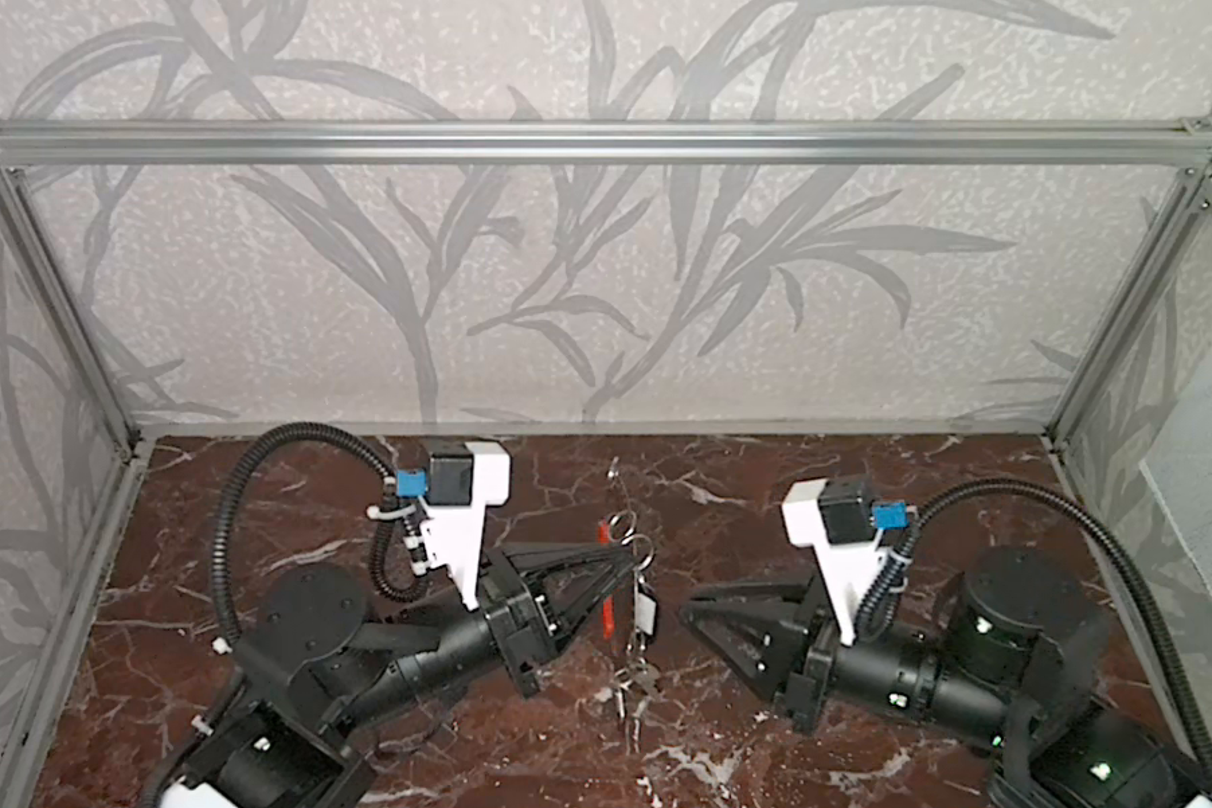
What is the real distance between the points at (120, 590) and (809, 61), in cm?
89.8
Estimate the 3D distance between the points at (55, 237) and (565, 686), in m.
0.722
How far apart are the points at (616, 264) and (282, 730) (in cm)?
72.0
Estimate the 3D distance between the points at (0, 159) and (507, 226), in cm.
50.0
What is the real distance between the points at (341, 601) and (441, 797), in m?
0.479
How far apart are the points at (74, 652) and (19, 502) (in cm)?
17.4
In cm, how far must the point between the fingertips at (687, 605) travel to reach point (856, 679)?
11.6
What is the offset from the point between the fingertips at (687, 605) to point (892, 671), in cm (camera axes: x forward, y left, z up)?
-7.0, -10.9, -3.2
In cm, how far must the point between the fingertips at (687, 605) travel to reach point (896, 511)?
15.2
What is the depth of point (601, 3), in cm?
89.6
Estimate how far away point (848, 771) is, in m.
0.952
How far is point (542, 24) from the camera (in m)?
0.911
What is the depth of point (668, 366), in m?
1.225
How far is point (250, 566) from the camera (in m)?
1.110
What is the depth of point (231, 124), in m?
0.969
